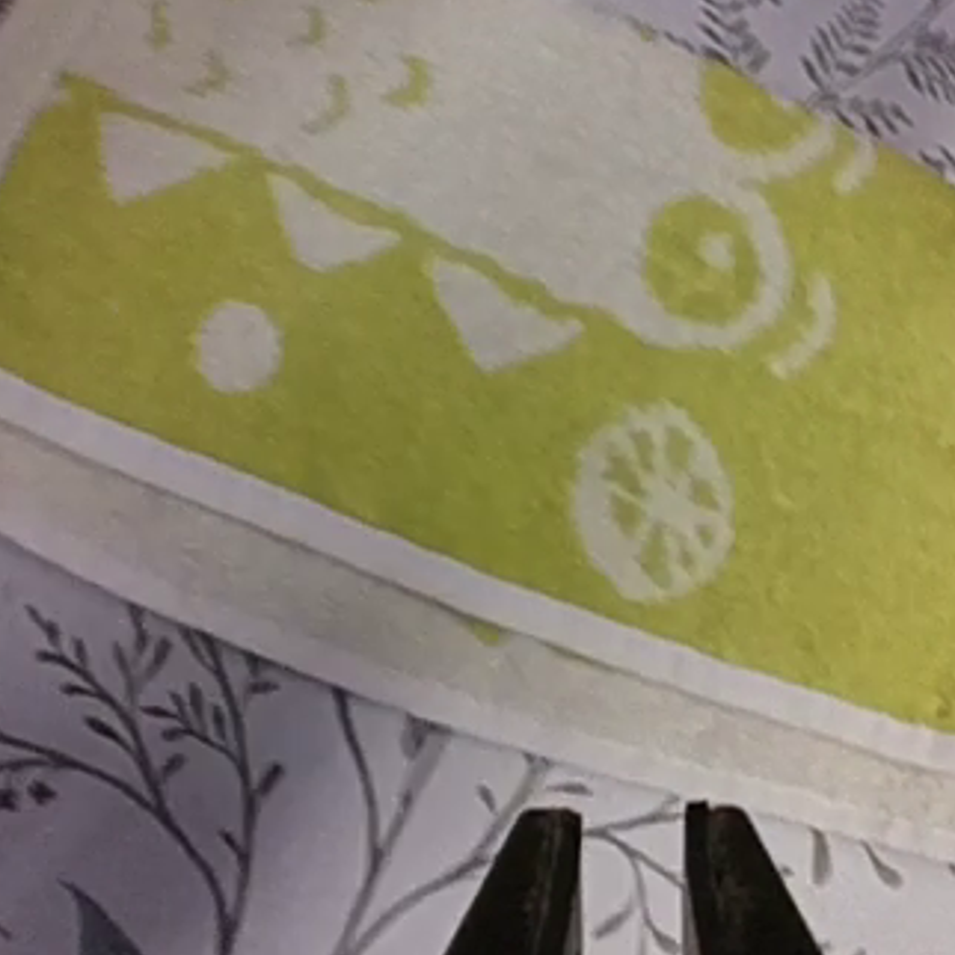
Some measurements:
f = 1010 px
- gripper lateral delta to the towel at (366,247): 45mm left
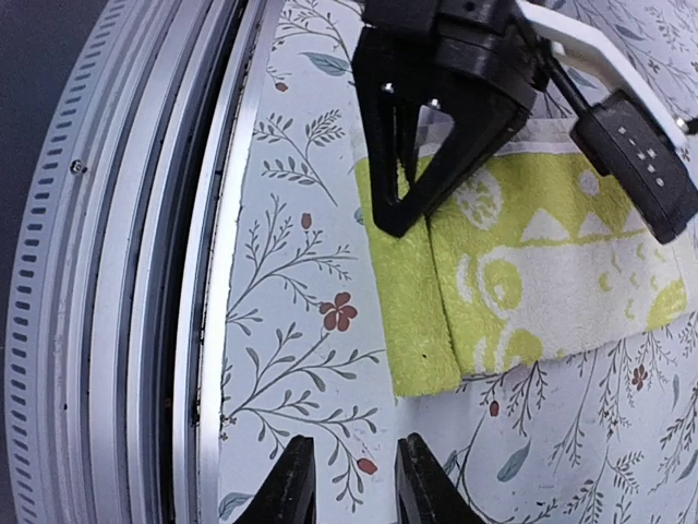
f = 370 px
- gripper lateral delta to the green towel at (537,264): 92mm right
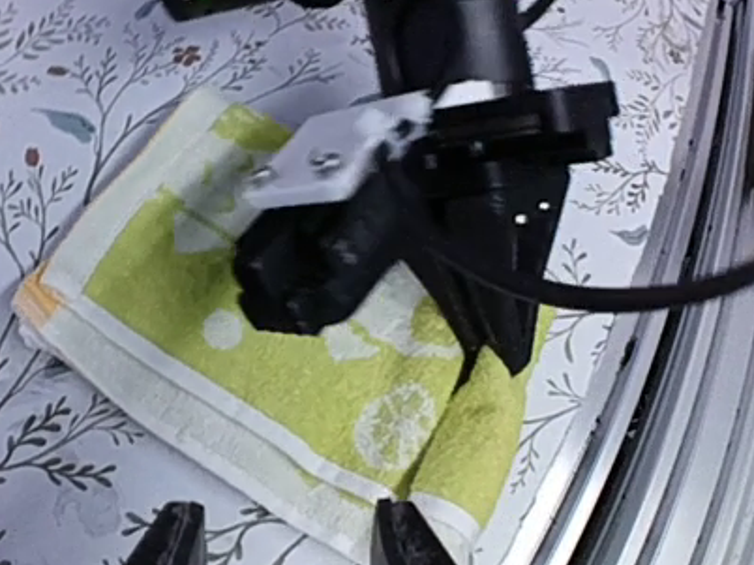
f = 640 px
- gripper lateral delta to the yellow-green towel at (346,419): 19mm right
